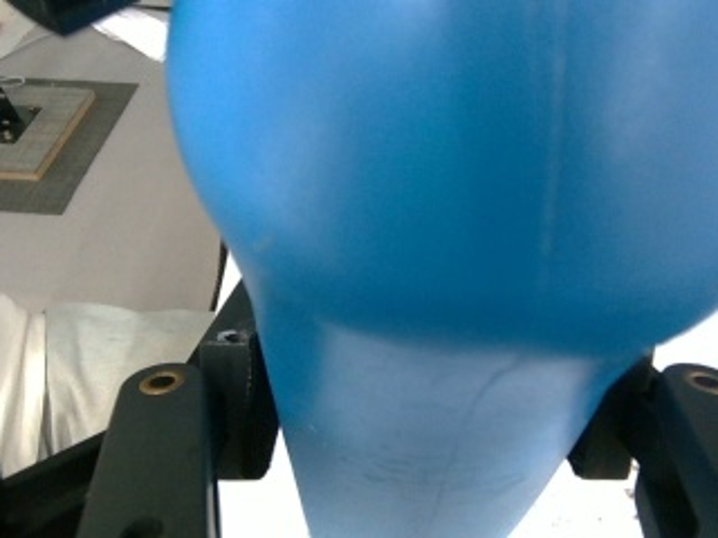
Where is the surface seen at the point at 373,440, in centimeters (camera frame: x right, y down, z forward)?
(0.2, 2.3, 6.4)

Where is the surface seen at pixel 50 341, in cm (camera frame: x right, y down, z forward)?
(-26.4, 6.2, 41.5)

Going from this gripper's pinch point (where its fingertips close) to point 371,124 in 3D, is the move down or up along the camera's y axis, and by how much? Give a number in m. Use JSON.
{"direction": "up", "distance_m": 0.018}

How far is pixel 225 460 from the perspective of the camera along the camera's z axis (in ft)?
0.25

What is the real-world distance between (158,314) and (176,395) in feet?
1.38

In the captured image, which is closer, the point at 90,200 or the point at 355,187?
the point at 355,187

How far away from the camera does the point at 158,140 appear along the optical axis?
55.71 inches

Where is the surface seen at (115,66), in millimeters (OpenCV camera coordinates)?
(-832, -695, 1655)

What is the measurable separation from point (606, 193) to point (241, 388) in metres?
0.06

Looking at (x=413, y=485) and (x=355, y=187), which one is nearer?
(x=355, y=187)

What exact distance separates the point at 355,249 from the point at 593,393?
1.50 inches

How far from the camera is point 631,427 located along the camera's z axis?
0.244 feet

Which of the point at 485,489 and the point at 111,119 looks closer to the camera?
the point at 485,489

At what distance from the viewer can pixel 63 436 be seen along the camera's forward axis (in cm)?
39.0

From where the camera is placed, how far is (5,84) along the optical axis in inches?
60.76

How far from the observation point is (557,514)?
0.24 m

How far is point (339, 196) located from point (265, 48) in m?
0.01

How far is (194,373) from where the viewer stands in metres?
0.07

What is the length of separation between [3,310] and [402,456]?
46.1 cm

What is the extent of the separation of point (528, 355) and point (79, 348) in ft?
1.48

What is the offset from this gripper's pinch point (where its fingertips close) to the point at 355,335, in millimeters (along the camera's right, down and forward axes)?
(-9, 0, -64)

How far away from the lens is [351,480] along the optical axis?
76 mm

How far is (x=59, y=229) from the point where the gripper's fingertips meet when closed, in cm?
131.5

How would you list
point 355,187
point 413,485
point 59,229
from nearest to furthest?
point 355,187
point 413,485
point 59,229

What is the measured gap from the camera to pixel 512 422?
5.9cm

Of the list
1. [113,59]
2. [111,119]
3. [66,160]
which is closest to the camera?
[66,160]

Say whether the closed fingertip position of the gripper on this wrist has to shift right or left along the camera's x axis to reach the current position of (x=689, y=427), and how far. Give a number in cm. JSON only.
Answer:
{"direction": "right", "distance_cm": 3.2}
